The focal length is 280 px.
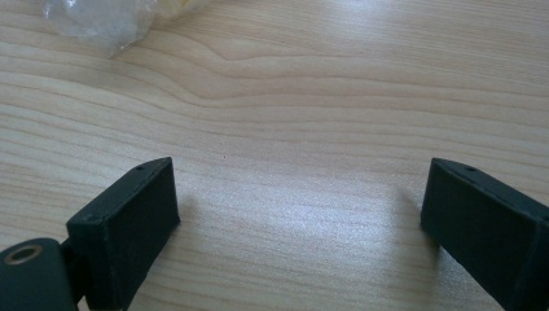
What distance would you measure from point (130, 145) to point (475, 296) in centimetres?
13.4

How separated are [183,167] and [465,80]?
0.13m

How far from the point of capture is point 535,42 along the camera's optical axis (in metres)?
0.14

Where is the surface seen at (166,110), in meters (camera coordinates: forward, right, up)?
(0.121, -0.046, 0.019)

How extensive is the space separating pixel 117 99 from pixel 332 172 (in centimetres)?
9.9

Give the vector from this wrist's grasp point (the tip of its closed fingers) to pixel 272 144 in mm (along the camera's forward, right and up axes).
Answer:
(1, -9, 11)

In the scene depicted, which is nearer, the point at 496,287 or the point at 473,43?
the point at 496,287

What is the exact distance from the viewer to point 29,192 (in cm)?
10.4

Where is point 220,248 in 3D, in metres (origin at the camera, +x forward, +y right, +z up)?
(0.095, -0.018, -0.031)

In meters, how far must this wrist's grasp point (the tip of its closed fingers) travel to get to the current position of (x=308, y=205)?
0.02

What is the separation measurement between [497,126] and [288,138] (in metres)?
0.09

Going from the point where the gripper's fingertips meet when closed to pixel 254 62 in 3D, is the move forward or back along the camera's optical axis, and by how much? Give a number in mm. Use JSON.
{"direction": "forward", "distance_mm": 22}

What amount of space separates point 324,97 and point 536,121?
9.0 centimetres

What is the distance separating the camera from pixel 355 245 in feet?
0.31

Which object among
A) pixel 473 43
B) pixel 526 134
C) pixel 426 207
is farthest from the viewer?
pixel 473 43

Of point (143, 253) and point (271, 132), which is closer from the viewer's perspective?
point (143, 253)

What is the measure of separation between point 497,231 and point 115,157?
12.3 centimetres

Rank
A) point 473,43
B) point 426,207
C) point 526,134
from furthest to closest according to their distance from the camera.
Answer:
point 473,43
point 526,134
point 426,207

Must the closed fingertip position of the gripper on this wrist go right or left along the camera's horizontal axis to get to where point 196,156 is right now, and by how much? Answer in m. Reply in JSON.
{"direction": "left", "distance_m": 0.040}

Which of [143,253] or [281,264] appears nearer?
[143,253]

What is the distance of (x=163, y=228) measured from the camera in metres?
0.08

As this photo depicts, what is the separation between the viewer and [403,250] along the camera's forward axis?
95mm

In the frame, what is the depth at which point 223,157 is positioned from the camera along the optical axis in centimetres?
11.1

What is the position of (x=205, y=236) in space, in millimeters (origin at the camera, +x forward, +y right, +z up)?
(97, -24, -28)

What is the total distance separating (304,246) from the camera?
0.313 ft

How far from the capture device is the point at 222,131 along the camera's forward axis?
4.58 inches

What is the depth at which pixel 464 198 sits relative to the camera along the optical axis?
70 millimetres
